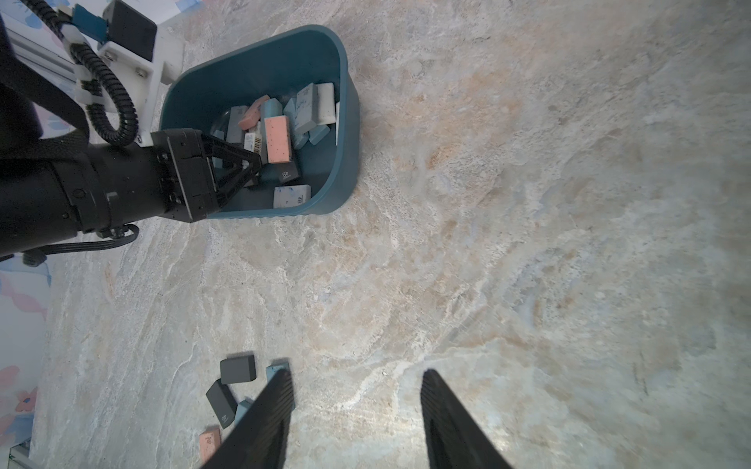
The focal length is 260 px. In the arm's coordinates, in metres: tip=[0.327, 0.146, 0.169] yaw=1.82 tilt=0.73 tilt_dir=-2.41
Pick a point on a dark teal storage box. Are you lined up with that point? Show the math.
Dark teal storage box: pixel (301, 57)
Spot straight below the gripper: (426, 324)
Offset right in the image: about -0.109 m
Offset up in the image: about 0.244 m
Image right, in the arm's axes = (cos(yaw), sin(yaw)) = (cos(1.82), sin(1.82)) = (-0.247, 0.969)
Image up, in the arm's axes = (-sin(yaw), cos(yaw)) = (-0.969, -0.247)
Move = offset right * image right + offset up * image up = -0.109 * (-0.247, 0.969) + 0.244 * (-0.969, -0.247) = (-0.210, -0.166) m
Target = tip + move = (0.327, 0.146) + (-0.210, -0.166) = (0.117, -0.020) m
Distance to move = sqrt((-0.210)^2 + (-0.166)^2) = 0.268 m
Lined up (within 0.02 m)? 0.268 >= 0.02, so no
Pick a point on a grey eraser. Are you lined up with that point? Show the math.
Grey eraser: pixel (306, 118)
Spot straight below the gripper: (426, 324)
Offset right in the image: about -0.107 m
Offset up in the image: about 0.185 m
Image right, in the arm's axes = (cos(yaw), sin(yaw)) = (cos(1.82), sin(1.82)) = (-0.247, 0.969)
Image up, in the arm's axes = (-sin(yaw), cos(yaw)) = (-0.969, -0.247)
Move = offset right * image right + offset up * image up = -0.107 * (-0.247, 0.969) + 0.185 * (-0.969, -0.247) = (-0.153, -0.149) m
Target = tip + move = (0.327, 0.146) + (-0.153, -0.149) = (0.174, -0.003) m
Distance to move = sqrt((-0.153)^2 + (-0.149)^2) = 0.214 m
Lined up (within 0.02 m)? 0.214 >= 0.02, so no
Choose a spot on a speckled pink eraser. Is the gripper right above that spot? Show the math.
Speckled pink eraser: pixel (277, 124)
Spot straight below the gripper: (426, 324)
Offset right in the image: about -0.142 m
Offset up in the image: about 0.186 m
Image right, in the arm's axes = (cos(yaw), sin(yaw)) = (cos(1.82), sin(1.82)) = (-0.247, 0.969)
Image up, in the arm's axes = (-sin(yaw), cos(yaw)) = (-0.969, -0.247)
Move = offset right * image right + offset up * image up = -0.142 * (-0.247, 0.969) + 0.186 * (-0.969, -0.247) = (-0.145, -0.184) m
Target = tip + move = (0.327, 0.146) + (-0.145, -0.184) = (0.182, -0.038) m
Distance to move = sqrt((-0.145)^2 + (-0.184)^2) = 0.234 m
Lined up (within 0.02 m)? 0.234 >= 0.02, so no
